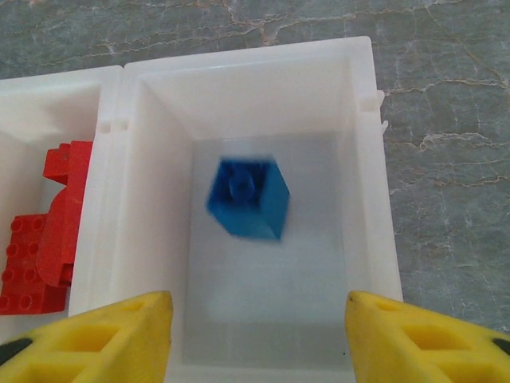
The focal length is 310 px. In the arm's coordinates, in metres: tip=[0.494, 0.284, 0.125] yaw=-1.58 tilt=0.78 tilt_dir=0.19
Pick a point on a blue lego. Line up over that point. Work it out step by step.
Blue lego: at (249, 195)
Spot straight below the gripper: (291, 297)
Offset right in the image ≈ -0.016 m
Offset up in the image ≈ 0.051 m
Image right, in the arm's axes = (cos(yaw), sin(yaw)) = (cos(-1.58), sin(-1.58)) = (-0.009, -1.000)
Image up, in the arm's axes = (-sin(yaw), cos(yaw)) = (1.000, -0.009)
Move = offset right · image right + offset up · image up = -0.016 · (-0.009, -1.000) + 0.051 · (1.000, -0.009) = (0.051, 0.016) m
Target = tip + move = (0.494, 0.284) + (0.051, 0.016) = (0.545, 0.300) m
Distance to move = √(0.051² + 0.016²) = 0.053 m
Lined up to begin with (within 0.02 m)? 0.053 ≥ 0.02, so no
